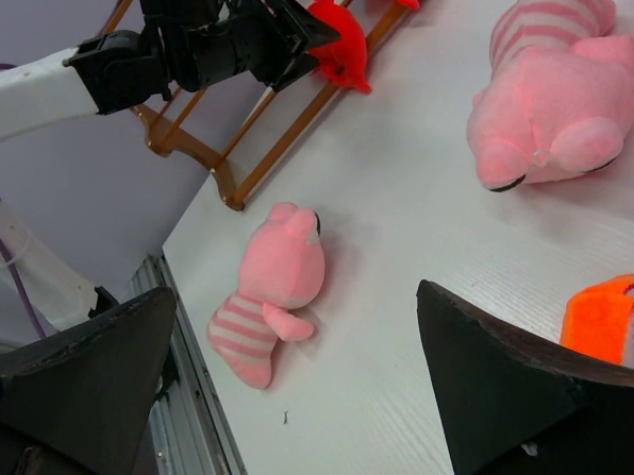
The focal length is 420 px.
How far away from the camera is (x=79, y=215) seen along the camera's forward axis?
82.7cm

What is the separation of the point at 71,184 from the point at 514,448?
2.936 feet

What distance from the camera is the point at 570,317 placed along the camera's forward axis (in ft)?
0.723

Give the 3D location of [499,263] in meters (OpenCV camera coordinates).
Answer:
(0.145, 0.020, 0.335)

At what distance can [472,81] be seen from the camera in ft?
1.470

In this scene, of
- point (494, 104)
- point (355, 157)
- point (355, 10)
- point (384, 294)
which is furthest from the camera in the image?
point (355, 10)

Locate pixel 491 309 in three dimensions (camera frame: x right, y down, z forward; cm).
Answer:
(13.4, 5.5, 32.3)

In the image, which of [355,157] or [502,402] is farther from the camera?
[355,157]

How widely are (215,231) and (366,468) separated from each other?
19.56 inches

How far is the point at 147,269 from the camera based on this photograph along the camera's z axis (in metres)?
0.884

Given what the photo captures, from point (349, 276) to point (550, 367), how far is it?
375 mm

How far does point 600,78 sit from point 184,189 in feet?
2.572

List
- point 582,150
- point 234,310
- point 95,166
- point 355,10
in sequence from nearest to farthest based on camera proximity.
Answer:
point 582,150 < point 234,310 < point 355,10 < point 95,166

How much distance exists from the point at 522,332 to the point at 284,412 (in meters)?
0.375

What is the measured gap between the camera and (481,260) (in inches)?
13.69

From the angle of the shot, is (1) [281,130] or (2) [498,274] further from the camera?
(1) [281,130]

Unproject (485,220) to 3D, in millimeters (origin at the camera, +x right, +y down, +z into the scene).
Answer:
(145, -15, 362)

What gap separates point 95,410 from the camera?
92 mm

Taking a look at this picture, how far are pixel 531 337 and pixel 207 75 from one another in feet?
1.330

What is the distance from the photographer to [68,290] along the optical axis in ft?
1.812

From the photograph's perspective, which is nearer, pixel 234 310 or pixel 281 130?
pixel 234 310

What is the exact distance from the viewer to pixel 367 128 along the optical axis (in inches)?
21.57

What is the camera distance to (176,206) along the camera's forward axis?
0.907 meters
